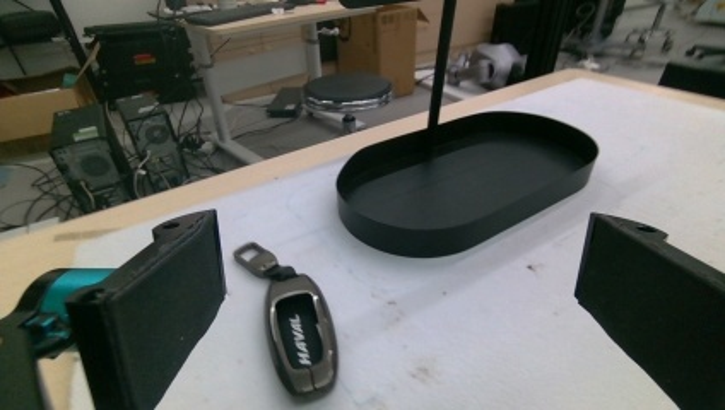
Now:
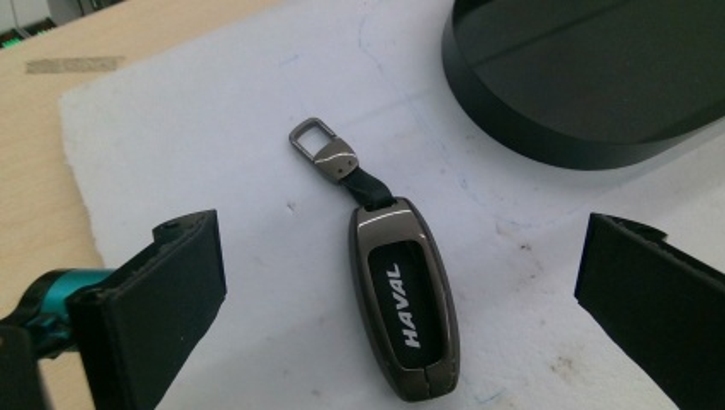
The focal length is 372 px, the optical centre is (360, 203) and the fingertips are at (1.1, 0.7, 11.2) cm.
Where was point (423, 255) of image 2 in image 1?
[312, 300]
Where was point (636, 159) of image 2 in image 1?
[462, 247]
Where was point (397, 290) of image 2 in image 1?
[296, 329]
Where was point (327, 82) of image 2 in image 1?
[263, 225]
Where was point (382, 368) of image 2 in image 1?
[281, 381]
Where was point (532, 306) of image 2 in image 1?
[397, 337]
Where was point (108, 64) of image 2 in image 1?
[115, 231]
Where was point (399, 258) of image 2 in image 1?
[299, 311]
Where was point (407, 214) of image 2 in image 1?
[305, 280]
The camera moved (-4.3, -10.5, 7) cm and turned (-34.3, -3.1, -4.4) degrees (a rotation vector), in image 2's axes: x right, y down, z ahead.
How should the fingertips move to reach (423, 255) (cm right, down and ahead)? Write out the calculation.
In image 1: (312, 300)
Lens distortion: small
Corrected for the turn = (312, 300) rotated by (34.3, 3.1, 4.4) degrees = (333, 67)
Parallax in y = 67 - 255 = -188 px
Pixels from centre = 67 - 203 = -136 px
Depth = (focal length · move down - pixels from centre · move ahead) / parallax = (372 · (-10.5) - (-136) · 7) / (-188) = (-3906 - (-952)) / (-188) = -2954 / (-188) = 15.7 cm
Right of the camera = (x - centre x) · depth / focal length = (423 - 360) · 15.7 / 372 = 2.7 cm
Down from the camera = (y - centre y) · depth / focal length = (255 - 203) · 15.7 / 372 = 2.2 cm
From the fingertips = (right, down, depth) - fingertips = (2.7, 2.2, 15.7) - (1.1, 0.7, 11.2) = (1.6, 1.5, 4.5) cm
Between the fingers? no
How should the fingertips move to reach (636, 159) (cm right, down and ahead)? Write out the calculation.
In image 1: (462, 247)
Lens distortion: small
Corrected for the turn = (462, 247) rotated by (34.3, 3.1, 4.4) degrees = (503, 18)
Parallax in y = 18 - 159 = -141 px
Pixels from centre = 18 - 203 = -185 px
Depth = (focal length · move down - pixels from centre · move ahead) / parallax = (372 · (-10.5) - (-185) · 7) / (-141) = (-3906 - (-1295)) / (-141) = -2611 / (-141) = 18.5 cm
Right of the camera ≈ 13.9 cm
Down from the camera ≈ -2.2 cm
From the fingertips = (right, down, depth) - fingertips = (13.9, -2.2, 18.5) - (1.1, 0.7, 11.2) = (12.8, -2.9, 7.3) cm
Between the fingers? no
